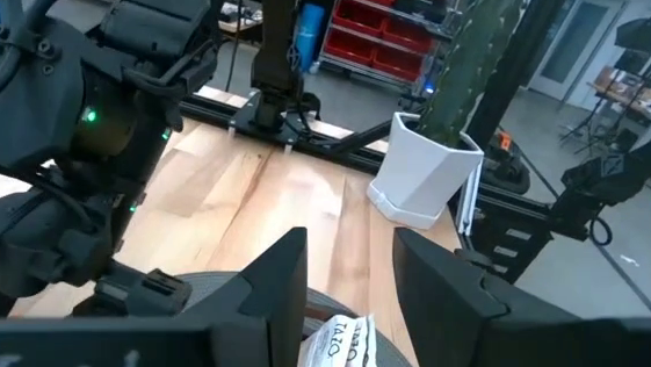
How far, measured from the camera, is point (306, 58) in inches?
171.09

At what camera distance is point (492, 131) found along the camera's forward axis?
62.9cm

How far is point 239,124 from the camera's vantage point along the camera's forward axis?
2.204 feet

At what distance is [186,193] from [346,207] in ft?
0.768

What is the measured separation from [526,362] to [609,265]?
3.131m

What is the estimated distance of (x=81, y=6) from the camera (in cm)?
367.8

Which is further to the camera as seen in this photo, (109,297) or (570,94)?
(570,94)

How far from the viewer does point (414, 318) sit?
0.288ft

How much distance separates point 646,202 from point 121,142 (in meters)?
5.033

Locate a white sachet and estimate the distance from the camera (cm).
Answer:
[338, 346], 27.5 cm

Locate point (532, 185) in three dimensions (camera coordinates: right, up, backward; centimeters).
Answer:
(174.4, -1.4, -319.9)

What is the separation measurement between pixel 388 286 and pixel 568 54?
557.3 cm

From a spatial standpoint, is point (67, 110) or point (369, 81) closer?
point (67, 110)

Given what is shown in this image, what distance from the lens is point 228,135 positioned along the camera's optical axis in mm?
667

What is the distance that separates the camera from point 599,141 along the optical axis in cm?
461.9

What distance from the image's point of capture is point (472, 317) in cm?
6.2

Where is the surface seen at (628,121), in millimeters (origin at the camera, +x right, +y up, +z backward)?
(3508, 721, -4384)

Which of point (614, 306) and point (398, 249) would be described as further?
point (614, 306)
